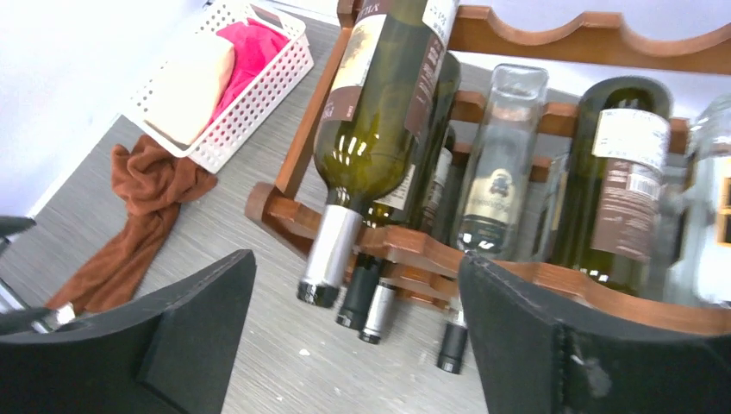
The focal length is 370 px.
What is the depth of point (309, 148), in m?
0.32
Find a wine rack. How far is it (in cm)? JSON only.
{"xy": [592, 40], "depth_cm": 28.6}
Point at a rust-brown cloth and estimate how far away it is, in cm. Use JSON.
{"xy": [159, 180], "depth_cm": 57.9}
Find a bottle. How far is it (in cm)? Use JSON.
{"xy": [369, 137], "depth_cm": 24.5}
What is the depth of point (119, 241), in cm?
60.0
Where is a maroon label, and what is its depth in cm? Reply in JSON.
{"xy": [630, 185], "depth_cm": 29.2}
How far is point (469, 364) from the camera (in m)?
0.44
